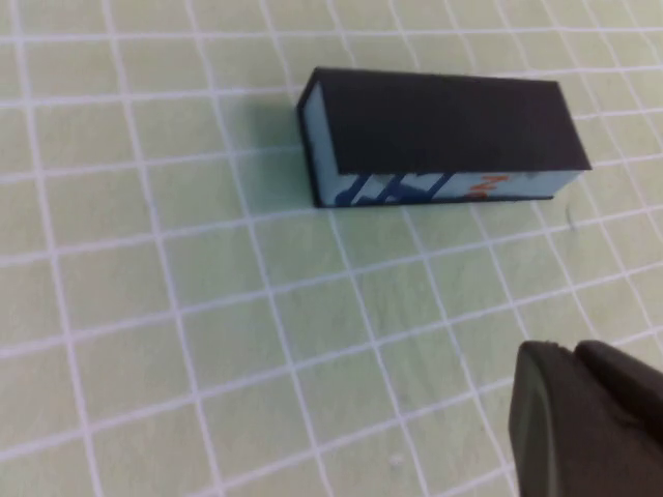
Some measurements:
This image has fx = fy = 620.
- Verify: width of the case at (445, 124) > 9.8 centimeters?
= No
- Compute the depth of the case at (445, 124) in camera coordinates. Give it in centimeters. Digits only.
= 34.5
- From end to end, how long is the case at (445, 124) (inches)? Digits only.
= 6.6
